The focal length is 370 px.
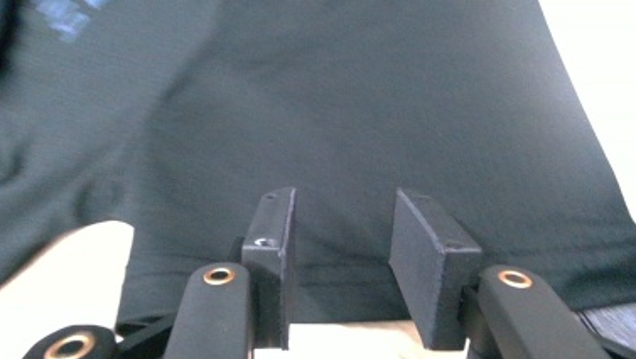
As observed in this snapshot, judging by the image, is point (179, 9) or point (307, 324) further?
point (179, 9)

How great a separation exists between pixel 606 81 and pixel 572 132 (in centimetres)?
2.0

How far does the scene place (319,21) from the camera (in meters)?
0.152

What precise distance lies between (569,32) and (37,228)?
0.210m

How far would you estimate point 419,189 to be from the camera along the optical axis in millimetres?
113

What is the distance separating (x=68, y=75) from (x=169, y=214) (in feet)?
0.311

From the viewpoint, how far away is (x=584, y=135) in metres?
0.116

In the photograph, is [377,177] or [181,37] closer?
[377,177]

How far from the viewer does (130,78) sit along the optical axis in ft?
0.527

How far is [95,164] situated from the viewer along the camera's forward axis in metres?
0.148

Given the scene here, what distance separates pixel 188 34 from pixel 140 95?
0.114 ft

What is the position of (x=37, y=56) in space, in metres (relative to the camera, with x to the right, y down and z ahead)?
(-0.138, -0.061, 0.177)

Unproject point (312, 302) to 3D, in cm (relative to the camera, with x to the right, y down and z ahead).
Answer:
(-0.2, 3.8, 11.3)

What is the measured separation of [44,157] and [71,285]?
6.0 cm

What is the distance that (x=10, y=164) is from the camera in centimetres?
15.6

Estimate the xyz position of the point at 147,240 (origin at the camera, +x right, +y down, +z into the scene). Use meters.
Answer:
(-0.062, 0.022, 0.131)

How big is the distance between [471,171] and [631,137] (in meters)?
0.046

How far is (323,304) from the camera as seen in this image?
0.112 m

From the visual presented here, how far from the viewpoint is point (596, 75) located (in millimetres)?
121

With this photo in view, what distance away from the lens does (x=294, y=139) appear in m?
0.135

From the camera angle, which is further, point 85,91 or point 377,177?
point 85,91
